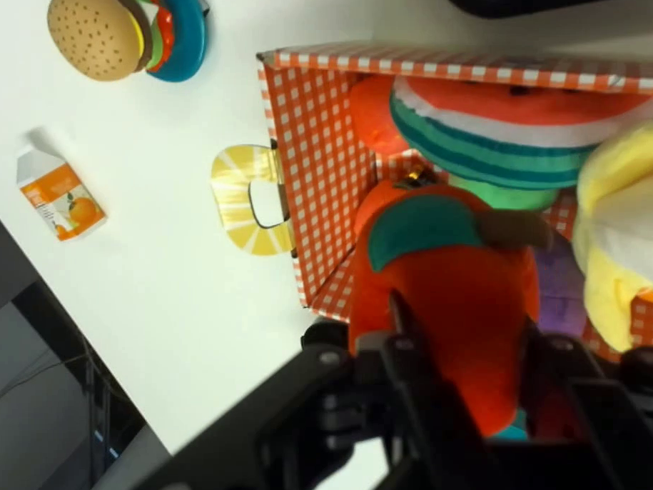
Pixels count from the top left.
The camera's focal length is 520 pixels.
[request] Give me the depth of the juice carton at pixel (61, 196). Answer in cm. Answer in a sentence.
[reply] Looking through the camera, the juice carton at pixel (61, 196) is about 56.1 cm away.
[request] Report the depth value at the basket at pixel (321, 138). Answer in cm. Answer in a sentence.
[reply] The basket at pixel (321, 138) sits 32.4 cm from the camera.
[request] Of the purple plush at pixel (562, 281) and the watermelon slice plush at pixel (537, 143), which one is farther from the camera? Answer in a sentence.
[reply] Comparing how far the watermelon slice plush at pixel (537, 143) and the purple plush at pixel (562, 281) are from the camera, the farther is the purple plush.
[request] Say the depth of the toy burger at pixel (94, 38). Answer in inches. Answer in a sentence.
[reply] From the lens, the toy burger at pixel (94, 38) is about 13.8 in away.
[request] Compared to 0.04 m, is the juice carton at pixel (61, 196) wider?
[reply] yes
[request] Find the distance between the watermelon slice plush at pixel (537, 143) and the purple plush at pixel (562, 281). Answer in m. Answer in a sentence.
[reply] From the watermelon slice plush at pixel (537, 143) to the purple plush at pixel (562, 281) it is 0.082 m.
